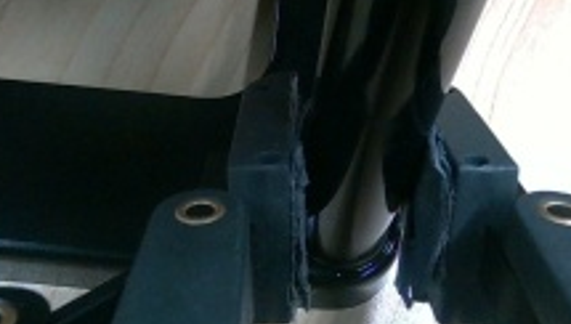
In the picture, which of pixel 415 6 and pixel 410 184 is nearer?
pixel 415 6

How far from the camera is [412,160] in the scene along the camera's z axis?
8.3 cm

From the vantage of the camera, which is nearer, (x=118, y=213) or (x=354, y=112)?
(x=354, y=112)

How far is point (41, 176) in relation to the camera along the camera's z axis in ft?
0.347

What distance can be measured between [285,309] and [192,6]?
9.5 centimetres

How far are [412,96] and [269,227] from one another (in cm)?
2.7

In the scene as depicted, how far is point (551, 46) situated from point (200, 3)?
96 mm

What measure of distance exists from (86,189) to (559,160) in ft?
0.342

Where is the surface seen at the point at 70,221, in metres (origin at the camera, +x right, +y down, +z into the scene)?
(-0.037, 0.010, 0.101)

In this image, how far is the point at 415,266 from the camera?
9.1 cm

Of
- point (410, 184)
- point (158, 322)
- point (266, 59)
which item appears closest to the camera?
point (158, 322)

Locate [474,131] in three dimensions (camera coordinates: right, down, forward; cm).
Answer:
(2.9, -0.5, 8.6)

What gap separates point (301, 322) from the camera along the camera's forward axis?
0.106 m

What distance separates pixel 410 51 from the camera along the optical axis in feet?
0.213

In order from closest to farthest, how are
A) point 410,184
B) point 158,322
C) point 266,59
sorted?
point 158,322, point 410,184, point 266,59

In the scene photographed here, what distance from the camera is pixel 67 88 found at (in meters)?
0.122

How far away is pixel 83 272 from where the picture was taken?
0.099 meters

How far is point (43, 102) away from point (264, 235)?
2.51 inches

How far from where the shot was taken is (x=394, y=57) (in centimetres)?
6.6

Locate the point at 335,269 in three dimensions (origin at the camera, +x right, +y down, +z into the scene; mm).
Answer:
(9, 18, 99)

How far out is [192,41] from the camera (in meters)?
0.147

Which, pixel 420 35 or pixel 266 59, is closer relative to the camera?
pixel 420 35

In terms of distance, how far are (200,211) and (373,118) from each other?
0.026m
